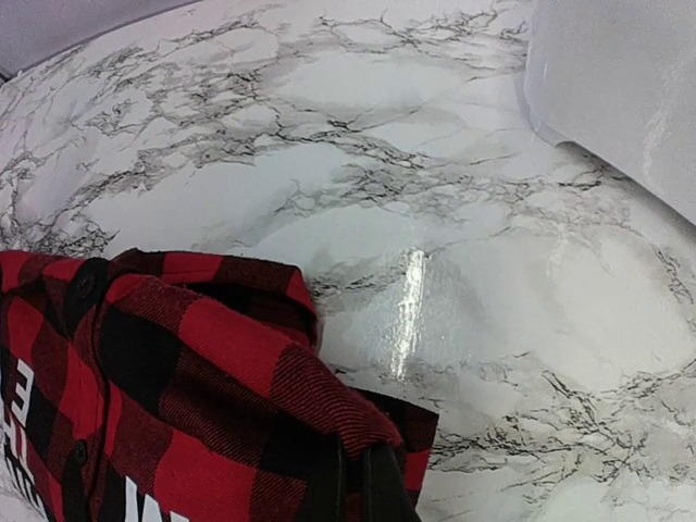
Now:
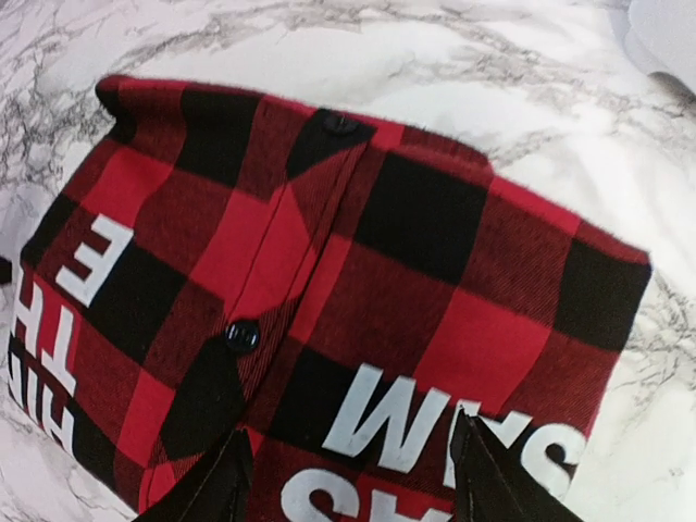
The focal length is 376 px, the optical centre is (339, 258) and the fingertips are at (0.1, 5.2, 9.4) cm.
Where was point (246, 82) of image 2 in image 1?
[162, 226]
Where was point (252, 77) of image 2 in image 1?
[167, 221]
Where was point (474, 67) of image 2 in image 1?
[355, 188]
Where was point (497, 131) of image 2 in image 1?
[373, 255]
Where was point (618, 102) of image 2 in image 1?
[514, 191]
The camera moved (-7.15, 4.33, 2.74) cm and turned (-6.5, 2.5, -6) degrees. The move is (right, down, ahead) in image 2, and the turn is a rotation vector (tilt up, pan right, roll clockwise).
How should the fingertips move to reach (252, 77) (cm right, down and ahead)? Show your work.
Same point in image 1: (167, 221)
Lens distortion: significant, but it mostly cancels in the depth
With the camera's turn undone = (167, 221) rotated by (6.5, -2.5, 6) degrees = (150, 156)
Parallax in x = 150 - 252 = -102 px
Pixels from centre = 150 - 339 = -189 px
Depth = (focal length * move right - pixels from centre * move ahead) / parallax = (376 * (-7.15) - (-189) * 2.74) / (-102) = (-2688.4 - (-517.86)) / (-102) = -2170.54 / (-102) = 21.3 cm
Right of the camera: about -5.4 cm
Down from the camera: about -11.3 cm
From the fingertips = (right, down, depth) - fingertips = (-5.4, -11.3, 21.3) - (0.1, 5.2, 9.4) = (-5.5, -16.5, 11.9) cm
Between the fingers? no
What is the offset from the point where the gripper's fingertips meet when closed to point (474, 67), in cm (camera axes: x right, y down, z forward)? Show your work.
Same point in image 1: (355, 188)
Lens distortion: too large to triangulate
Estimated depth: about 18.5 cm
Right of the camera: about 7.7 cm
Down from the camera: about -10.8 cm
From the fingertips = (right, down, depth) - fingertips = (7.7, -10.8, 18.5) - (0.1, 5.2, 9.4) = (7.6, -16.0, 9.1) cm
Between the fingers? no
